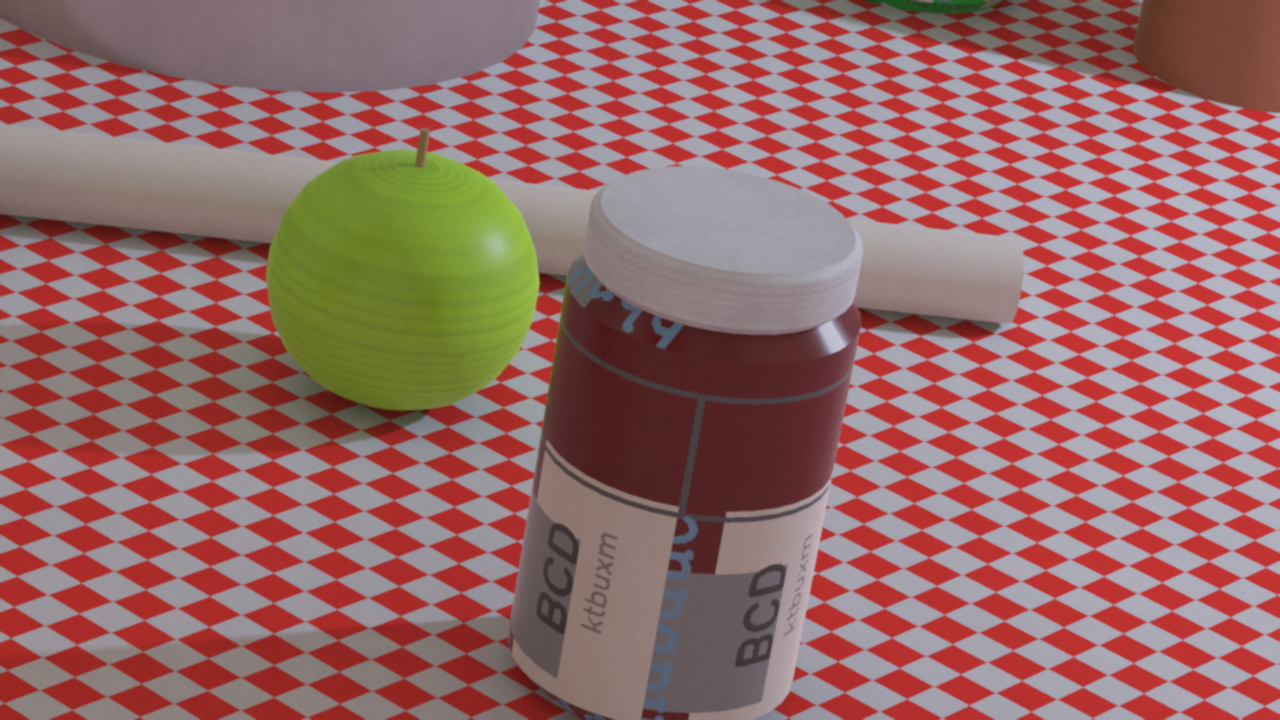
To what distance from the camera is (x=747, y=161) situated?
1.446 metres

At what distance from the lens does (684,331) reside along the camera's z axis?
3.502 feet

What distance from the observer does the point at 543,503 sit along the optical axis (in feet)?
3.623

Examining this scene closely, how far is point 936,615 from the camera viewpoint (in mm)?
1191

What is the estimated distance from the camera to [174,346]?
1264 millimetres

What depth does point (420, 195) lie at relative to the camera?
121.9 centimetres

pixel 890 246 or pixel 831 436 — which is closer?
pixel 831 436

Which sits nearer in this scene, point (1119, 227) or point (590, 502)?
point (590, 502)

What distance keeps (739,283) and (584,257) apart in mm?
45

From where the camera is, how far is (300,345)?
122.8cm

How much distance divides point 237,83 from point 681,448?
39.8 centimetres

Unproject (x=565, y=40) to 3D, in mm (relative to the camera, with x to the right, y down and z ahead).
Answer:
(-24, -102, 1514)

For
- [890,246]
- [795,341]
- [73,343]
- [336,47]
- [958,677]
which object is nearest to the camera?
[795,341]

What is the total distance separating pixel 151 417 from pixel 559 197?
0.162 m

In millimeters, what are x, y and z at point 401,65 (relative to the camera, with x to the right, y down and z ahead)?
(-73, -90, 1451)

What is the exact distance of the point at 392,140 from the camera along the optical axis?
1.417 meters

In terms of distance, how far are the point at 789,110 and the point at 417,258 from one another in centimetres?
30.2
